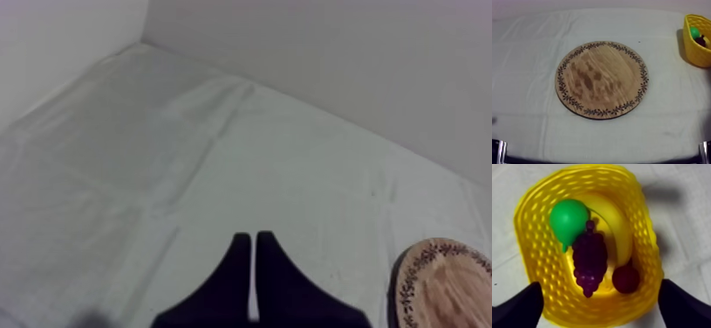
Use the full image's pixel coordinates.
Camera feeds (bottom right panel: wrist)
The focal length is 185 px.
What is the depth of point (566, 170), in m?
0.22
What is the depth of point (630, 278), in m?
0.28
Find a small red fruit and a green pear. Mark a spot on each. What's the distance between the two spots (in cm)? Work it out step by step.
Small red fruit: at (626, 278), depth ≈ 28.3 cm
Green pear: at (567, 217), depth ≈ 26.8 cm
Gap across the image ≈ 12.9 cm
Depth gap = 28.3 - 26.8 = 1.5 cm
Distance = √(gap across the image² + depth gap²) = √(12.9² + 1.5²) = 13.0 cm
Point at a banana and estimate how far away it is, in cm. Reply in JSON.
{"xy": [619, 228], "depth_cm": 28.4}
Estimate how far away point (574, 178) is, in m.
0.24
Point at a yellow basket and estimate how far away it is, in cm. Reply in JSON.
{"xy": [534, 228], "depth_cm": 25.8}
